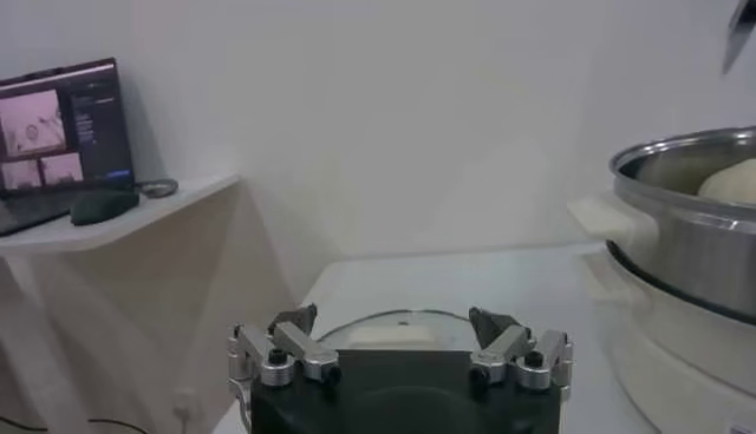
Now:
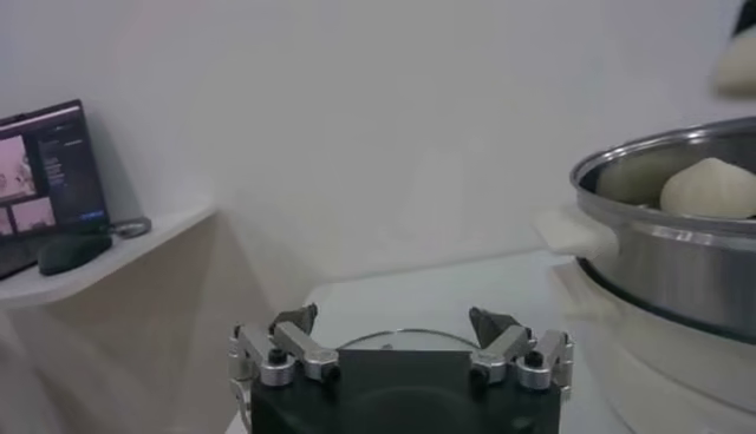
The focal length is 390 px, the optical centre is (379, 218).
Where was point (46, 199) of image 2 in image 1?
[75, 155]
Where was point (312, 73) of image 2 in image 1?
[346, 49]
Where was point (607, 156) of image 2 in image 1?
[648, 149]
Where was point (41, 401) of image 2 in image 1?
[57, 350]
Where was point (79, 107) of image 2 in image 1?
[113, 66]
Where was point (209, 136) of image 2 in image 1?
[239, 104]
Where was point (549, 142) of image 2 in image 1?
[579, 136]
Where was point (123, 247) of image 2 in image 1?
[149, 205]
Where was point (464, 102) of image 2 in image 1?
[497, 89]
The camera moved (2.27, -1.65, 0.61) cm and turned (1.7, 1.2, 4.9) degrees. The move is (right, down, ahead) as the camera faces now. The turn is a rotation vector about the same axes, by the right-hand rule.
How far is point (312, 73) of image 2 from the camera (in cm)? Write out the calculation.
In image 1: (346, 49)
Lens distortion: small
Without the rotation = (346, 49) rotated by (-1.7, -1.2, -4.9) degrees = (325, 66)
Shift in x = 325 - 312 = 13 px
Pixels from centre = 325 - 379 = -54 px
Depth = (focal length * move right - pixels from centre * move ahead) / shift = (390 * 2.27 - (-54) * 0.61) / 13 = (885.3 - (-32.94)) / 13 = 918.24 / 13 = 70.6 cm
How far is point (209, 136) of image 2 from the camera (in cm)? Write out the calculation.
In image 1: (239, 104)
Lens distortion: small
Without the rotation = (239, 104) rotated by (-1.7, -1.2, -4.9) degrees = (222, 128)
Shift in x = 222 - 209 = 13 px
Pixels from centre = 222 - 379 = -157 px
Depth = (focal length * move right - pixels from centre * move ahead) / shift = (390 * 2.27 - (-157) * 0.61) / 13 = (885.3 - (-95.77)) / 13 = 981.07 / 13 = 75.5 cm
